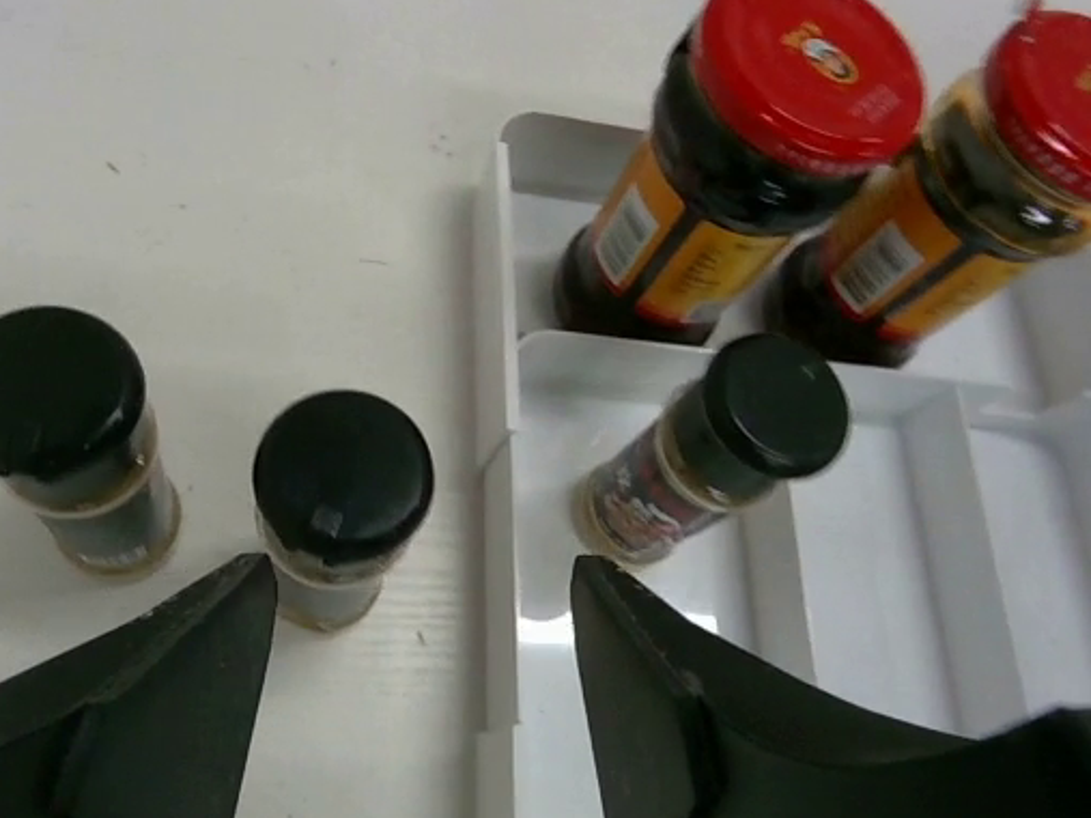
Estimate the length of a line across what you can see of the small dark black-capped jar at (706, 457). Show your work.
Actual size ~ 3.5 cm
Edges: (675, 400), (736, 511)
Size in pixels = sqrt((736 - 675)**2 + (511 - 400)**2) = 127 px
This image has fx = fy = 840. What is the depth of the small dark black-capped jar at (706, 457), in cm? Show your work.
Distance from the camera = focal length * actual size / size in pixels = 840 * 3.5 / 127 = 23.1 cm
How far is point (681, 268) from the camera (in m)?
0.265
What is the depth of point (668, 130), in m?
0.235
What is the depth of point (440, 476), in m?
0.304
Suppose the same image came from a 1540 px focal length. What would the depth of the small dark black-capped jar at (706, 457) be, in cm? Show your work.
Distance from the camera = focal length * actual size / size in pixels = 1540 * 3.5 / 127 = 42.4 cm
